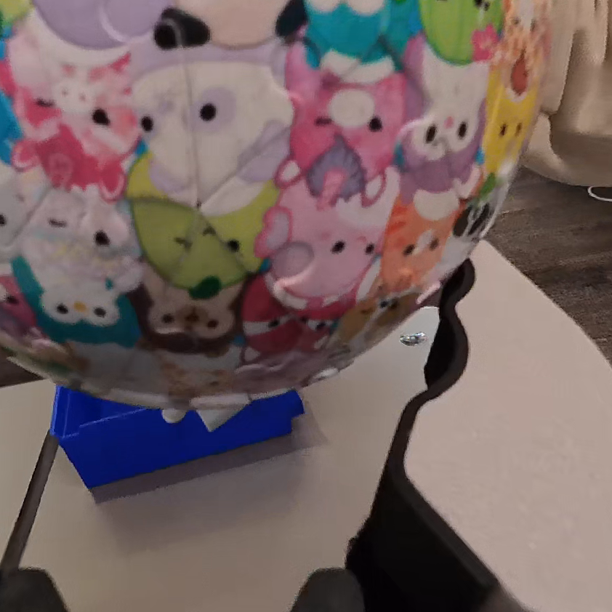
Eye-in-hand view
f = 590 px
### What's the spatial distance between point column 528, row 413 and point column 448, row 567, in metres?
0.026 m

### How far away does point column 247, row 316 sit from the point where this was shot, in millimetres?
80 mm

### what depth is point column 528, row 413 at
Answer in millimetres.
87 mm

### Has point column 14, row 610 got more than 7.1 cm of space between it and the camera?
no

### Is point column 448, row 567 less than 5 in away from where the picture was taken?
yes

